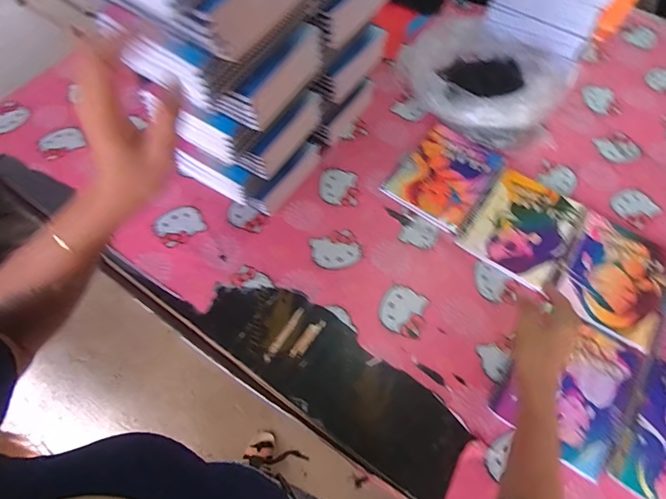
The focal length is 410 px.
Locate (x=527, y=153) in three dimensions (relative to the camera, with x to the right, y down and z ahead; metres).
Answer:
(0.375, -0.184, 0.790)

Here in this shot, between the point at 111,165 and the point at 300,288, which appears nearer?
the point at 111,165

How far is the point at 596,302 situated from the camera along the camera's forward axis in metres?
0.656

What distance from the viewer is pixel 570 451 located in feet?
1.846

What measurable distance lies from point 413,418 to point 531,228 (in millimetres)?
384

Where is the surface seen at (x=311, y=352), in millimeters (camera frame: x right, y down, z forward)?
(-33, 158, 629)

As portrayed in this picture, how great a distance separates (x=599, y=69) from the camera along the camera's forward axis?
93.5 centimetres

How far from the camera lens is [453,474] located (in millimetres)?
552

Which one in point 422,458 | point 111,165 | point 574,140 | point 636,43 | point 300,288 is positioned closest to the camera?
point 111,165

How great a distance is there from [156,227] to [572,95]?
88.9 centimetres

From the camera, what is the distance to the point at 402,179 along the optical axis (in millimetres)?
766

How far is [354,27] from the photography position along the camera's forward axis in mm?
613

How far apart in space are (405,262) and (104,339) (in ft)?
4.531

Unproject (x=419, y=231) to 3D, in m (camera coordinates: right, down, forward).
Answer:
(0.152, -0.031, 0.719)

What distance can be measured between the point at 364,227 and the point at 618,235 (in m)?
0.441

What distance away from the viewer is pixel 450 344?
0.631 m

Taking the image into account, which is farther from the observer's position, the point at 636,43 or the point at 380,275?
the point at 636,43

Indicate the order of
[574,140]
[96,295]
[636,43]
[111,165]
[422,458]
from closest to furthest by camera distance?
[111,165] < [422,458] < [574,140] < [636,43] < [96,295]

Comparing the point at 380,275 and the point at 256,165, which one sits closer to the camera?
the point at 256,165

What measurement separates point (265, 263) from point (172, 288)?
15.7cm

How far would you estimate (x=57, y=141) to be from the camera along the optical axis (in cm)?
80.7

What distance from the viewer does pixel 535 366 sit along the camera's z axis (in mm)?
456

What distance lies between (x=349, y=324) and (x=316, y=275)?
10.0 centimetres
